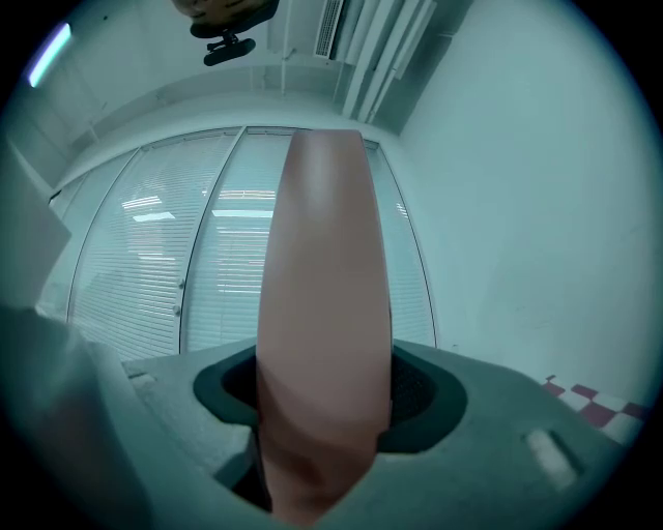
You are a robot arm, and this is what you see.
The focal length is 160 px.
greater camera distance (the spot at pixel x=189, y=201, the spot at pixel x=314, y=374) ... spot at pixel x=189, y=201
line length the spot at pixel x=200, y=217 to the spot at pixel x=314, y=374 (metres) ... 0.836
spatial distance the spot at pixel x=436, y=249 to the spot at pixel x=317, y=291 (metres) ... 0.940
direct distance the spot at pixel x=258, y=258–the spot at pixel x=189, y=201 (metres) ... 0.520
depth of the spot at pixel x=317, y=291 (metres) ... 0.088
